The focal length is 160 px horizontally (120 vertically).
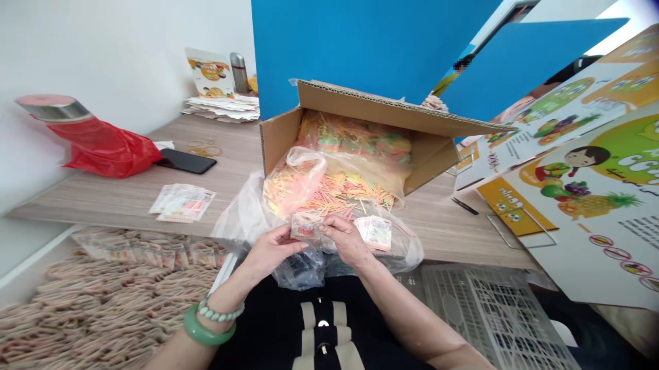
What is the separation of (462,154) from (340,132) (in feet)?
2.615

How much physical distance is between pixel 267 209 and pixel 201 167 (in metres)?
0.272

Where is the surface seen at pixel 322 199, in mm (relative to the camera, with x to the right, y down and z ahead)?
(-5, 55, 454)

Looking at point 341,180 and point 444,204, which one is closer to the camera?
point 341,180

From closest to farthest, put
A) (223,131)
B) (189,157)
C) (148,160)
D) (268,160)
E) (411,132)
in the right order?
(268,160), (148,160), (189,157), (411,132), (223,131)

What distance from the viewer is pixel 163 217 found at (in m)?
0.348

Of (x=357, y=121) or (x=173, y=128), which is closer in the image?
(x=357, y=121)

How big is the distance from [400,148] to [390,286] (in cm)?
50.5

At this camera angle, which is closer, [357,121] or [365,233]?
[365,233]

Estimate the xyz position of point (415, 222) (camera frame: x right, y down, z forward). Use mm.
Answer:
(286, 159, 503)

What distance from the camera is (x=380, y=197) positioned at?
51.2 centimetres

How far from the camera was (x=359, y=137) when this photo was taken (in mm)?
500

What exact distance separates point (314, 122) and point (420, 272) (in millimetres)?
1343

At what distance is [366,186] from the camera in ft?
1.673

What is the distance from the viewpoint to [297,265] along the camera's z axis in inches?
14.71

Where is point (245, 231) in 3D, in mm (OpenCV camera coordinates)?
(-177, 139, 357)

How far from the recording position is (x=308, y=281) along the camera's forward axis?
1.199ft

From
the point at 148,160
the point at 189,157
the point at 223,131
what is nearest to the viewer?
the point at 148,160

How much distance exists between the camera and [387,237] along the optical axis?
42.9 cm

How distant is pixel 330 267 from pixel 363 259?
0.237 metres

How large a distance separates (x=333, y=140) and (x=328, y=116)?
3.71 inches

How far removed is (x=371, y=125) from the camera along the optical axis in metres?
0.516

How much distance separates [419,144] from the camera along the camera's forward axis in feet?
1.737
